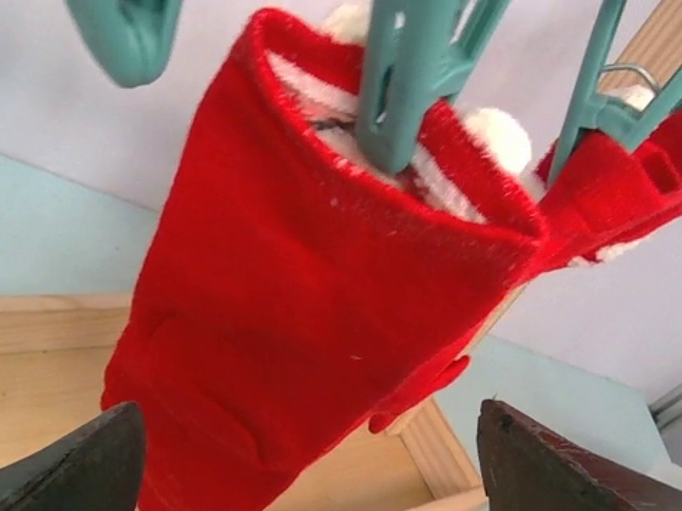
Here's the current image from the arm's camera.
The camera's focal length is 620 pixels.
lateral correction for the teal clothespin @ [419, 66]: 21 mm to the right
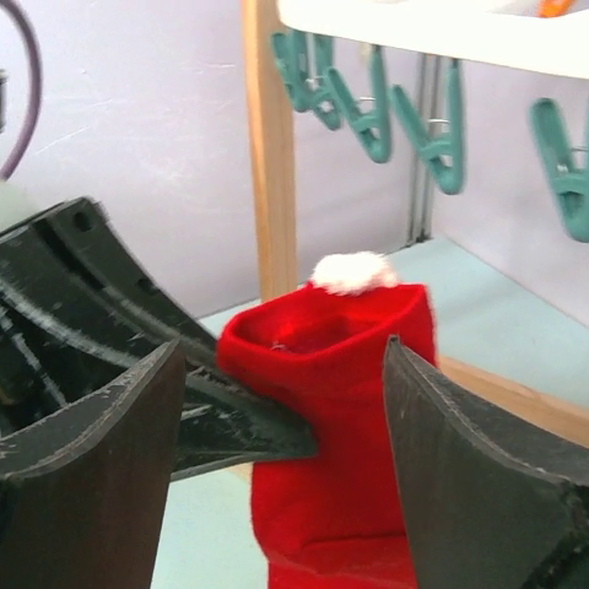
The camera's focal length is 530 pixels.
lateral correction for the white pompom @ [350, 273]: 22 mm to the right
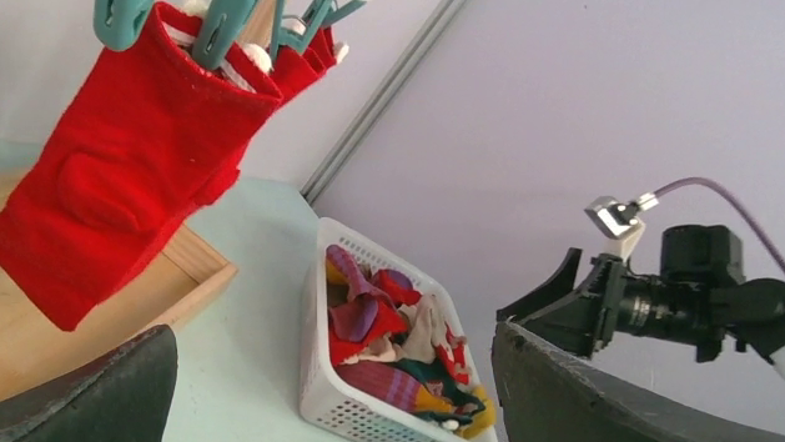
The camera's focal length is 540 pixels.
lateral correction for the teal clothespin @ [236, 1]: 41 mm to the left
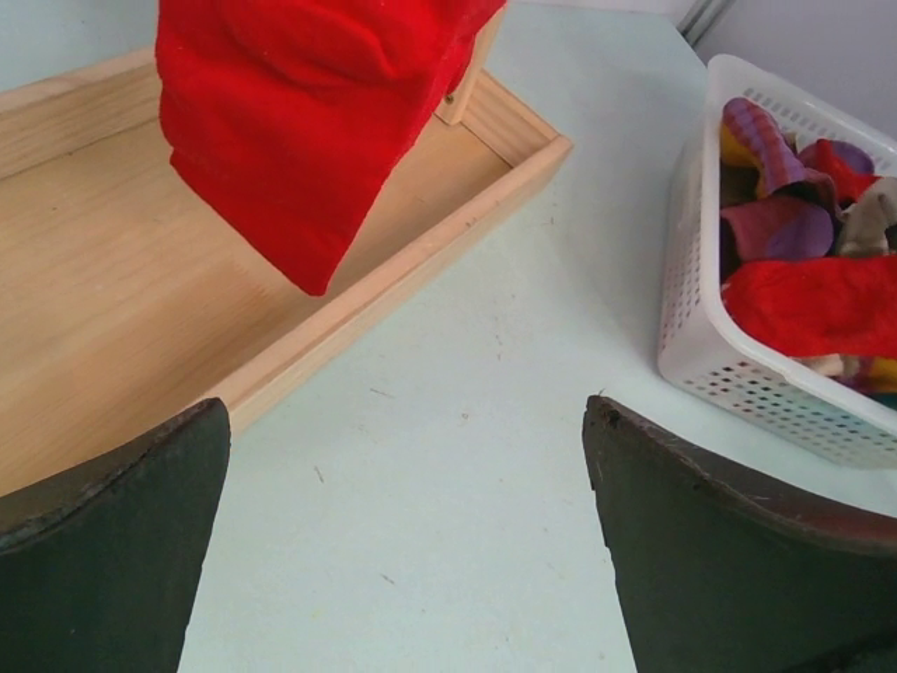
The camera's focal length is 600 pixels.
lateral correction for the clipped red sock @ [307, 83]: 29 mm to the left
